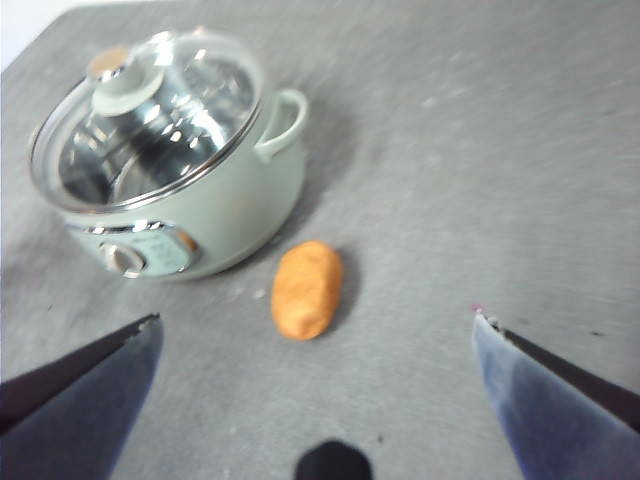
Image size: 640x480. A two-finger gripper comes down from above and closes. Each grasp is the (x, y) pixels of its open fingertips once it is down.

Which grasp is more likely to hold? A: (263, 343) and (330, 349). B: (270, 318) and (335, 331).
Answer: B

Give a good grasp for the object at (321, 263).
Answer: [[269, 287], [355, 289]]

